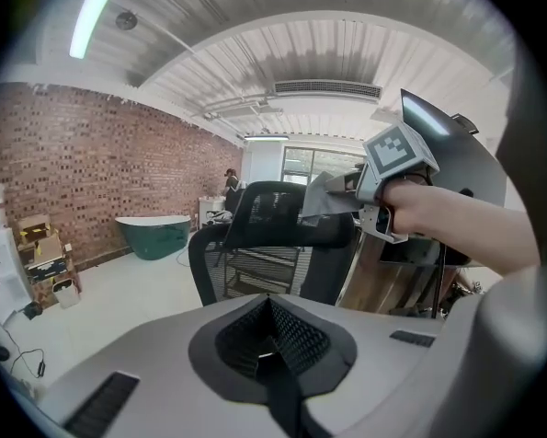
Q1. How far back from the lens is the point at (401, 236)? Round it. Tell me briefly.
A1. The point at (401, 236) sits about 15 centimeters away.

Q2. depth of the chair at (262, 240)
Round it. Tell me briefly.
A2. It's roughly 31 centimeters from the lens.

Q3. the depth at the cloth at (321, 197)? Round it. Tell me briefly.
A3. It's 29 centimeters away.

Q4. What's the depth to the point at (200, 219)? Round it. Tell me briefly.
A4. Looks like 307 centimeters.

